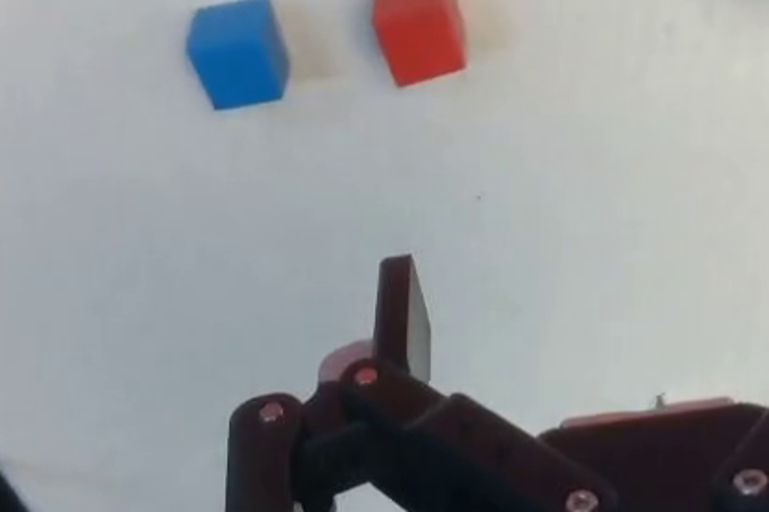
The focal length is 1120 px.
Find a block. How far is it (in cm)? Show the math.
Location: (416, 6)
Edges: (378, 37), (460, 12)
Size in the image = sqrt((460 - 378)^2 + (37 - 12)^2) = 86 px
True size: about 3.2 cm
Distance from the camera = focal length * true size / size in the image = 1120 * 3.2 / 86 = 41.7 cm
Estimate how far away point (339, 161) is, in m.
0.496
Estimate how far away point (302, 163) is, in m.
0.497
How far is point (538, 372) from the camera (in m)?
0.589
